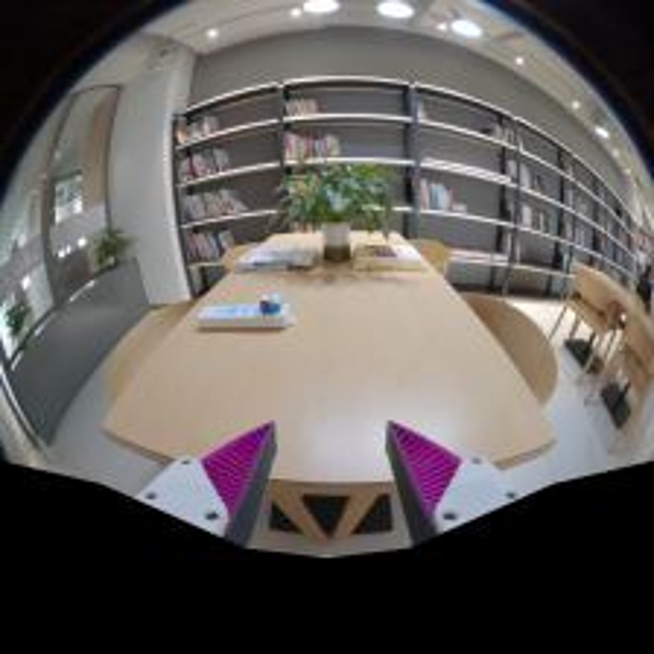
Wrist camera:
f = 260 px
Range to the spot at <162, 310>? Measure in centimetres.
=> about 63.9 cm
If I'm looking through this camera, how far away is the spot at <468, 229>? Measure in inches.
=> about 85.5 in
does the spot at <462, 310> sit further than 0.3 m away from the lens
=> yes
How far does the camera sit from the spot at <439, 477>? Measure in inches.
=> about 3.4 in
